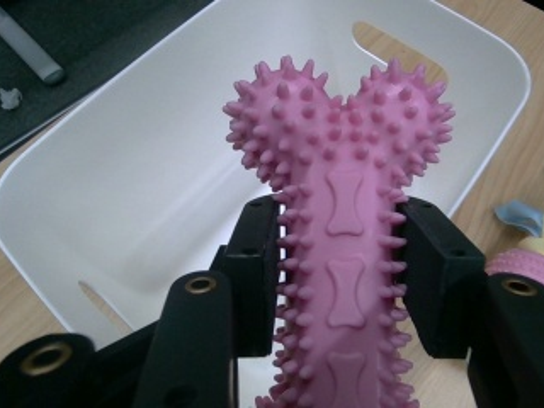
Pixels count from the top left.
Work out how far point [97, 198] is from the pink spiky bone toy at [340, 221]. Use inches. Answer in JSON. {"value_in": 8.3}
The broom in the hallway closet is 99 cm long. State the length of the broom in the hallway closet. The broom in the hallway closet is 99 cm long.
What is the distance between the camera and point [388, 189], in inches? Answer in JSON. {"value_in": 3.0}
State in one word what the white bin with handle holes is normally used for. Storage
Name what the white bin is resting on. A light wooden surface
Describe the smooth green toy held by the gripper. It's pink and spiky, not smooth green
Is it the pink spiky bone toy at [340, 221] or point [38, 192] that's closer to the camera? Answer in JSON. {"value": "pink spiky bone toy at [340, 221]"}
